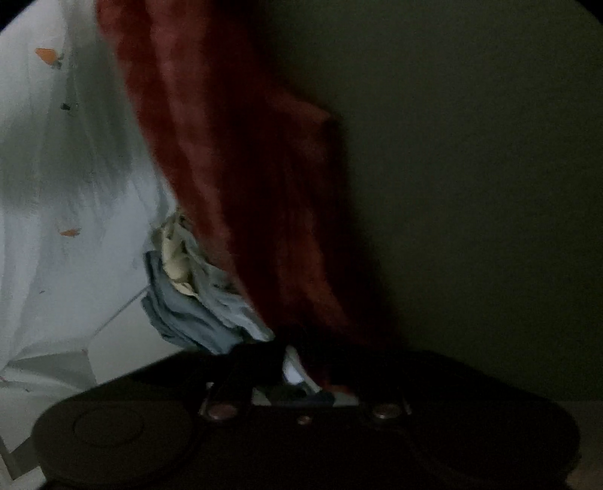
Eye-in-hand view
Operator: Tell me how far into the scene point (80, 150) sits, measured from the camera.
A) 148.5 cm
B) 41.2 cm
C) 78.2 cm
D) 21.7 cm
Robot: B) 41.2 cm
Operator: I want to know how far point (129, 213) is from the camera.
A) 65.2 cm
B) 134.8 cm
Robot: A) 65.2 cm
Operator: Point (174, 324) is less than 100 cm from camera, true?
A) Yes
B) No
Robot: A) Yes
Operator: Is point (72, 178) nearer to the camera than point (133, 365), or the other way round?
A) point (72, 178)
B) point (133, 365)
Robot: A) point (72, 178)
Operator: So how far away from us is point (164, 342) in this picture?
A) 73.1 cm
B) 122.7 cm
C) 205.8 cm
D) 43.6 cm
Robot: A) 73.1 cm
